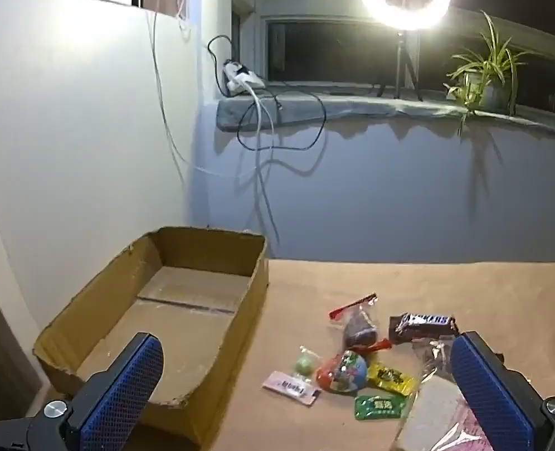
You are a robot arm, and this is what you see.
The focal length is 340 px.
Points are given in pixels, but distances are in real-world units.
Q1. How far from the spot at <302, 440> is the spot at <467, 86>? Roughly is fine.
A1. About 79 cm, straight-line.

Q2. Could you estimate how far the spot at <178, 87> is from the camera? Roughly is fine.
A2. Around 65 cm.

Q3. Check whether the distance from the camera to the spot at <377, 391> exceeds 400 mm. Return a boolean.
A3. false

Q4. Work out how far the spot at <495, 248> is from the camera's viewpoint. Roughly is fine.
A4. Roughly 84 cm.

